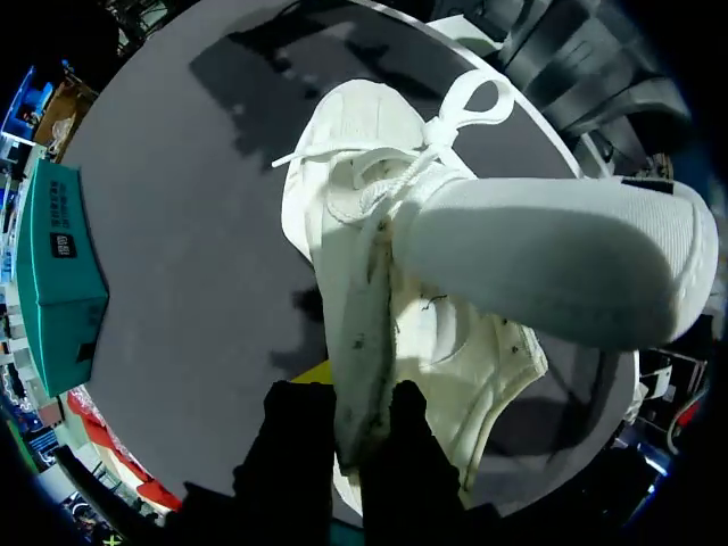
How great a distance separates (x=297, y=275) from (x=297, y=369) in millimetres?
92

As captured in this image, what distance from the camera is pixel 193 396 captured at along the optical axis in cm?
22.2

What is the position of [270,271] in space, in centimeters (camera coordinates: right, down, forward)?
(-7.9, 0.0, 21.8)

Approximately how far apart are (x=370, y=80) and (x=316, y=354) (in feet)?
1.000

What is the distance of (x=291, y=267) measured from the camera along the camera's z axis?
21.7cm

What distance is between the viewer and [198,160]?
0.216 metres

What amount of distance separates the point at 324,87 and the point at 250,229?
0.181m

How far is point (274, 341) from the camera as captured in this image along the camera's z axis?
21.9 cm

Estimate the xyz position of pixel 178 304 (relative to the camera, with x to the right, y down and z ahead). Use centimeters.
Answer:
(-20.1, 3.8, 21.9)

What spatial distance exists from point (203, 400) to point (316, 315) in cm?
19.3

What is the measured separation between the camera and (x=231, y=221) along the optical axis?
217 millimetres

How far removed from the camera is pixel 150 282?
0.720 feet

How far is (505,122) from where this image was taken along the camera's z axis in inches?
8.41

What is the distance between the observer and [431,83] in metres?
0.213
